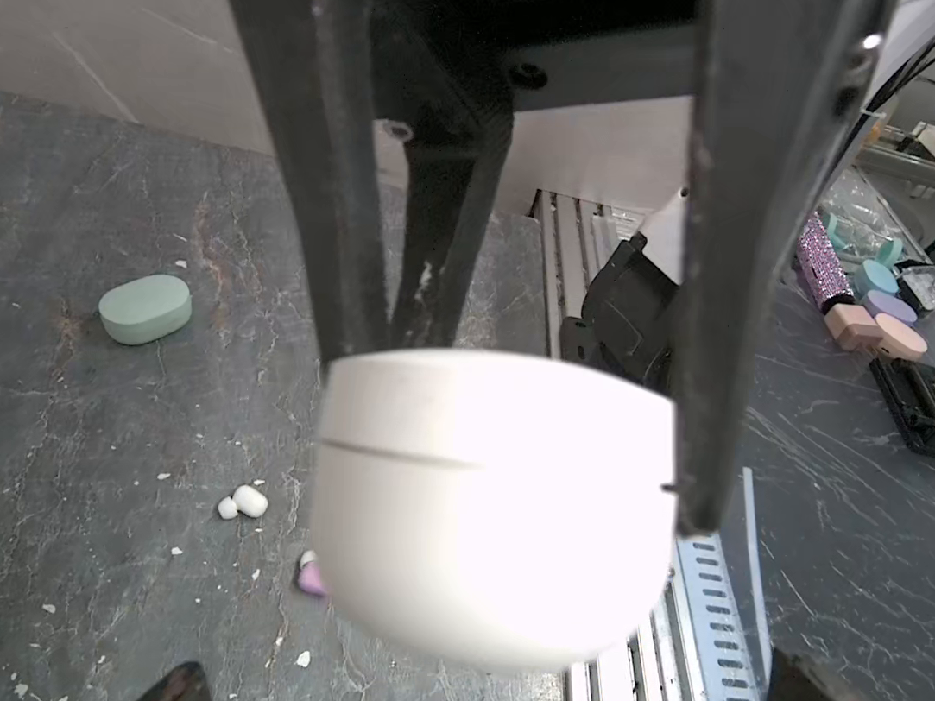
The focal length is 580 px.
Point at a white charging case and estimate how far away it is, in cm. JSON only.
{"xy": [496, 506], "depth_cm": 5.1}
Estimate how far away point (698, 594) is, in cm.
40.5
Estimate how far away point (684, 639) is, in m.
0.38
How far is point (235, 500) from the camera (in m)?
0.36
